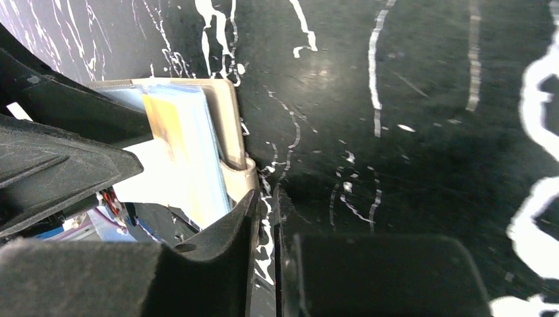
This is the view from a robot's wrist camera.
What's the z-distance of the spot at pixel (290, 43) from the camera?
4.4in.
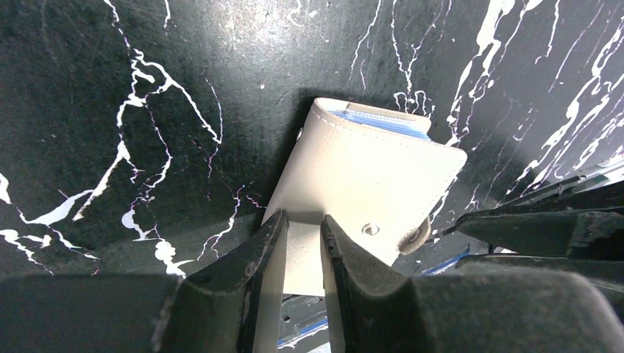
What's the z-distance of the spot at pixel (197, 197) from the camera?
5.2in.
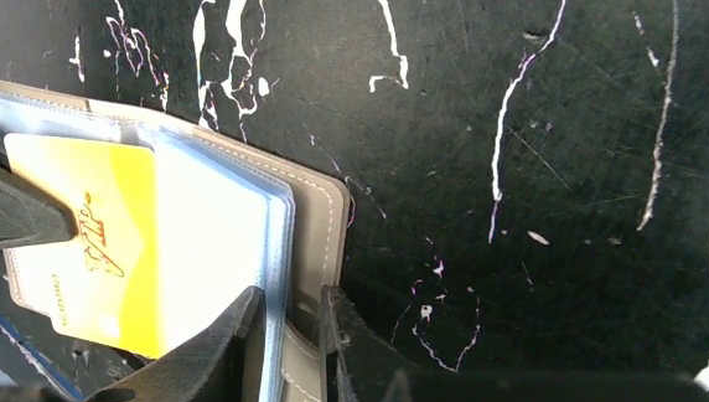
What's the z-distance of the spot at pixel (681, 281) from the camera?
4.0in.
